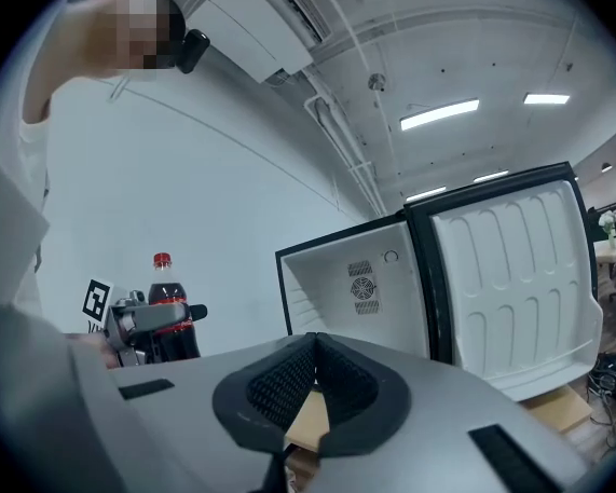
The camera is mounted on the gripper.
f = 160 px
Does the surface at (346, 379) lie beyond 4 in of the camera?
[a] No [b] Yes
[a] No
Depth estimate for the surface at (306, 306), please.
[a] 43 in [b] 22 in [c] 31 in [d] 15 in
[b] 22 in
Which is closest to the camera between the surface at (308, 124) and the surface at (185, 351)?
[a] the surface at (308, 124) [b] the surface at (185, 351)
[b] the surface at (185, 351)
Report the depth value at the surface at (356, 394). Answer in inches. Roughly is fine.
2 in
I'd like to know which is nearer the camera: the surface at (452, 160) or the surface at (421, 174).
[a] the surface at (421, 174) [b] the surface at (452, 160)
[b] the surface at (452, 160)
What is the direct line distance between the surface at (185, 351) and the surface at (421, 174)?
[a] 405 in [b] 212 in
[b] 212 in
